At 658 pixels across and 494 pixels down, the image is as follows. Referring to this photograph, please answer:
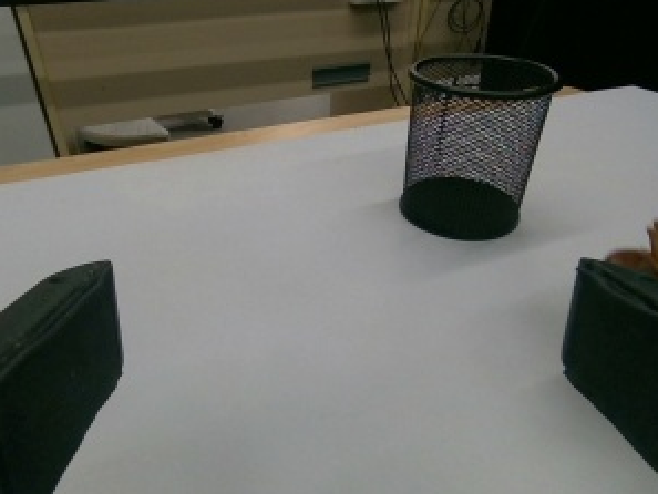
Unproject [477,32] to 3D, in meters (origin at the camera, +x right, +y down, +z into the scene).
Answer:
(0.516, -0.753, 1.731)

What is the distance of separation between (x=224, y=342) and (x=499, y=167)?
0.194 m

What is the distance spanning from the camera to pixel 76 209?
346 mm

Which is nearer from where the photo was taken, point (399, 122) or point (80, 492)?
point (80, 492)

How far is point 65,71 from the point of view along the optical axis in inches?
48.97

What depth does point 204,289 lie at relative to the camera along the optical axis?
0.896ft

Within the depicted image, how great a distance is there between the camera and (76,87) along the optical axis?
4.183 feet

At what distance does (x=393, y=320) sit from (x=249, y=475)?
112 millimetres

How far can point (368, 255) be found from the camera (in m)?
0.308

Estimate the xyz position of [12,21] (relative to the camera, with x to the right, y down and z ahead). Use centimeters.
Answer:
(-77.3, -55.2, 110.8)

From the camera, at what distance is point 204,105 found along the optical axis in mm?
1468

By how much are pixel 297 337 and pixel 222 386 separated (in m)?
0.047

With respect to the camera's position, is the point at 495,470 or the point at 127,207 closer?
the point at 495,470

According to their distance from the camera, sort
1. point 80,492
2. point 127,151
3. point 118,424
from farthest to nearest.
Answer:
point 127,151 → point 118,424 → point 80,492

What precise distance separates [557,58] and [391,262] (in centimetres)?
143.0

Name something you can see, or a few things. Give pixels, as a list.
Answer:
- mesh cup (477, 147)

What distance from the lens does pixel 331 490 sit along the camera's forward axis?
7.01 inches

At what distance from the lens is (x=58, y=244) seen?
30.6 cm
